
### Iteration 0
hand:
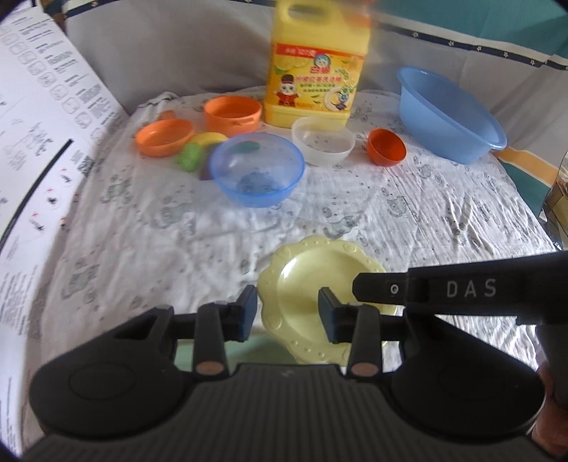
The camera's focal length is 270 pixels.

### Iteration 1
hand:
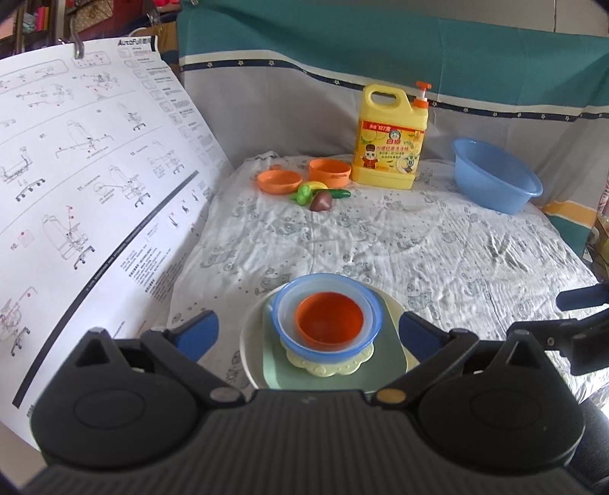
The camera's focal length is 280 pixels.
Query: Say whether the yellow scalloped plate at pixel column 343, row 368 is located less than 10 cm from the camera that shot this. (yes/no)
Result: No
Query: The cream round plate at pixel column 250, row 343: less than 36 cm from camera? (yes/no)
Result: Yes
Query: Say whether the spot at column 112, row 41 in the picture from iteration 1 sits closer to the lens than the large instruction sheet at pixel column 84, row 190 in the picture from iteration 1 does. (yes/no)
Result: No
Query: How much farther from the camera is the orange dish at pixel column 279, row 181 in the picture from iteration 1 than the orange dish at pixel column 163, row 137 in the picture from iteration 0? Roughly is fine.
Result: 22 cm
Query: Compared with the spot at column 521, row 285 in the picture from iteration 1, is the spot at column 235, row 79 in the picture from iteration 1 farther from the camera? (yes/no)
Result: Yes
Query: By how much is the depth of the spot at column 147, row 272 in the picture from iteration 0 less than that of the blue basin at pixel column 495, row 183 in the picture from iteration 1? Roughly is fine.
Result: 28 cm
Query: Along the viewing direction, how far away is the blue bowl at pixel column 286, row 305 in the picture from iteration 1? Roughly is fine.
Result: 27 cm
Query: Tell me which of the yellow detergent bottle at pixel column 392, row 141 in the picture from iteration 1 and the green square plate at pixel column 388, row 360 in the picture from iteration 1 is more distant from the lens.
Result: The yellow detergent bottle
